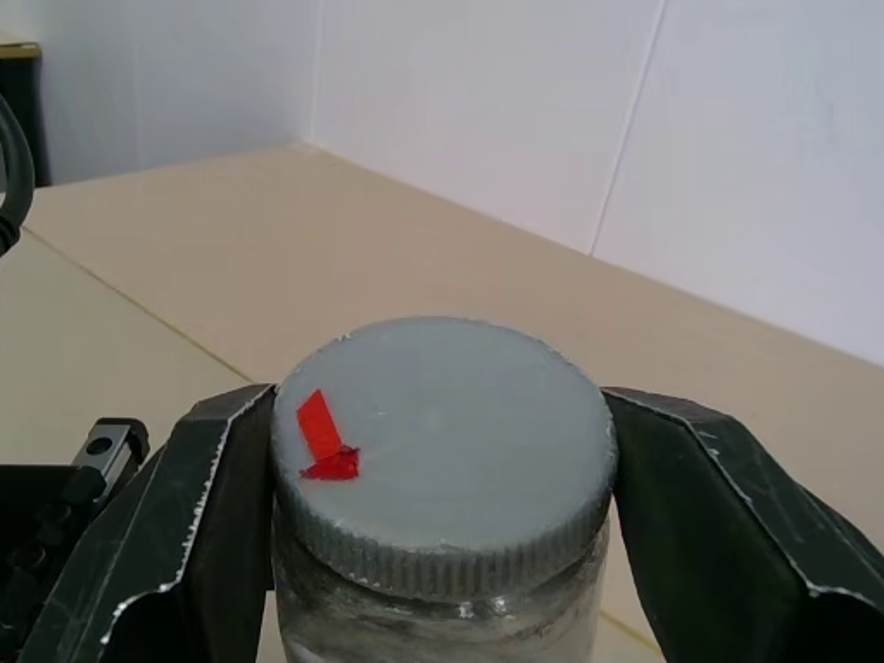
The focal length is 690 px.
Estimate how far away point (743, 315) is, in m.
0.624
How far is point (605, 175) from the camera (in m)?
0.666
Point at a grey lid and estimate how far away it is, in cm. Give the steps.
Location: (482, 432)
Endpoints: (275, 458), (613, 458)
Span in pixels = 613 - 275 = 338 px
Real span ~ 4.2 cm
Distance from the camera = focal length * real span / span in pixels = 690 * 4.2 / 338 = 8.6 cm
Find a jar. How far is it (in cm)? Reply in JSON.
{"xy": [439, 543], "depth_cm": 7.4}
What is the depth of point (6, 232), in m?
0.142
